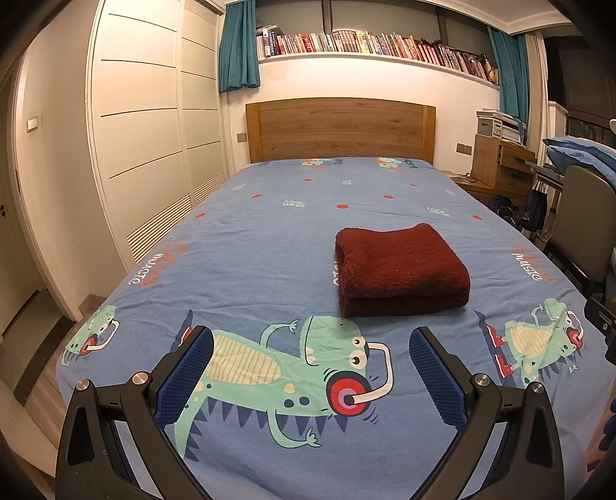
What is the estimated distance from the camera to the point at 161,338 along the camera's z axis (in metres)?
0.268

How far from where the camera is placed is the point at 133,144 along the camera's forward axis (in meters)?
0.835

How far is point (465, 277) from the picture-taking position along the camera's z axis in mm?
274

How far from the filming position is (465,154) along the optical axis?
1758 mm

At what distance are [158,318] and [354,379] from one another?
0.286 meters

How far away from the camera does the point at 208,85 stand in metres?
1.443

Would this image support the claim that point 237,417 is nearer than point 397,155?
Yes

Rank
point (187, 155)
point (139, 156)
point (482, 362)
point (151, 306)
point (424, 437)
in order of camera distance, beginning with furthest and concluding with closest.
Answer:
point (187, 155)
point (139, 156)
point (151, 306)
point (482, 362)
point (424, 437)

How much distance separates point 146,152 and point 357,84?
1715mm

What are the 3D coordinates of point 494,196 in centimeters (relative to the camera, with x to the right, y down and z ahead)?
(155.9, -54.8, 153.9)

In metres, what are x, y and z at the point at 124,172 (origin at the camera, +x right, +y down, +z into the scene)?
(-0.880, -0.423, 0.824)

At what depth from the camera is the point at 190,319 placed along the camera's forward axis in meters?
0.299

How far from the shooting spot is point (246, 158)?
6.716 ft

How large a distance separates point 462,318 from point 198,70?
2124mm

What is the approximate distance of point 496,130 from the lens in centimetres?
131.7

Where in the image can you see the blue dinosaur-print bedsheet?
(270,231)

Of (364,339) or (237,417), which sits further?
(364,339)

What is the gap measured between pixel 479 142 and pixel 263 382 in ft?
7.939
